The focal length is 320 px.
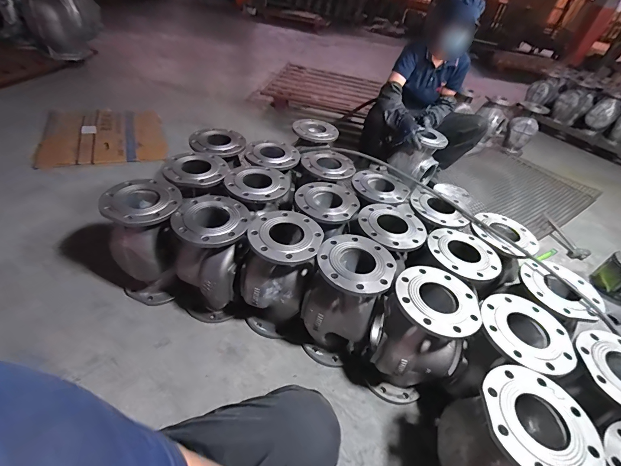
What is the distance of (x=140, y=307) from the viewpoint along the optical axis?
1073 millimetres

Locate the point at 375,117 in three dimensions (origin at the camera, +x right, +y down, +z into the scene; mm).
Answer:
(363, -643, 1809)

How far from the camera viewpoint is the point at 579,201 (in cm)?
228.5

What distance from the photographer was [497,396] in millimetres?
642

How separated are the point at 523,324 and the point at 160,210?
101.5 centimetres

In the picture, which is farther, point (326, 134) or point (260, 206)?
point (326, 134)

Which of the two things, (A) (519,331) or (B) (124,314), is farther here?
(B) (124,314)

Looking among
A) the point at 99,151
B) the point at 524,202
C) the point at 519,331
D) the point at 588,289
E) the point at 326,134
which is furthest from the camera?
the point at 524,202

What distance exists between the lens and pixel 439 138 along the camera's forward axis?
5.452 ft

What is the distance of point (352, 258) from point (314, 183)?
35.6 cm

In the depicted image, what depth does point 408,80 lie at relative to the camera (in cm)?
174.2

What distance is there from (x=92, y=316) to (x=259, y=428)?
2.738ft

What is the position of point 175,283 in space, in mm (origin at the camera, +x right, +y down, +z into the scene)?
(-462, 174, 1110)

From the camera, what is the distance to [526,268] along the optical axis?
0.979 metres

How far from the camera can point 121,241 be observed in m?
0.922

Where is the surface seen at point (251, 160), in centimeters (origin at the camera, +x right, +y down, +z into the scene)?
(-22.6, -28.1, 124.8)

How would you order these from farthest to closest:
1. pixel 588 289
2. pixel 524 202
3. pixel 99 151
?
pixel 524 202 > pixel 99 151 > pixel 588 289

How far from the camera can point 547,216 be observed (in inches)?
78.98

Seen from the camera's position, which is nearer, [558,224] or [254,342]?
[254,342]

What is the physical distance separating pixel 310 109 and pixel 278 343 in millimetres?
2049

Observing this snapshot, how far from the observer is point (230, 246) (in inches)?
37.25

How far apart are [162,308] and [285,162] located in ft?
2.215

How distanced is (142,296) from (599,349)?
1.296 meters
